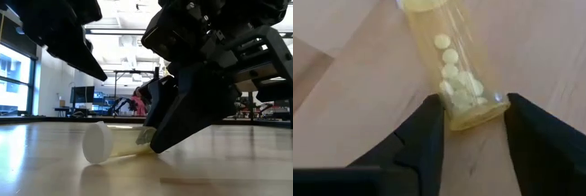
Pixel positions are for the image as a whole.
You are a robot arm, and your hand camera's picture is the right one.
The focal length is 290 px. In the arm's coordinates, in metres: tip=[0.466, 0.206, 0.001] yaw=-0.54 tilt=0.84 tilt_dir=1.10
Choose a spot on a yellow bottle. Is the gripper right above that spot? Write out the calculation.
Yellow bottle: pixel (446, 54)
Going straight down, the gripper lands at: (478, 105)
Error right in the picture: about -0.013 m
Error up in the picture: about 0.023 m
Picture right, in the arm's axes = (cos(yaw), sin(yaw)) = (cos(-0.54), sin(-0.54)) = (0.858, -0.514)
Picture up, in the arm's axes = (-sin(yaw), cos(yaw)) = (0.514, 0.858)
Move = error right * picture right + error up * picture up = -0.013 * (0.858, -0.514) + 0.023 * (0.514, 0.858) = (0.001, 0.026) m
New position = tip + move = (0.466, 0.206) + (0.001, 0.026) = (0.467, 0.232) m
Distance to move = sqrt(0.001^2 + 0.026^2) = 0.026 m
Lined up (within 0.02 m)? 0.026 >= 0.02, so no
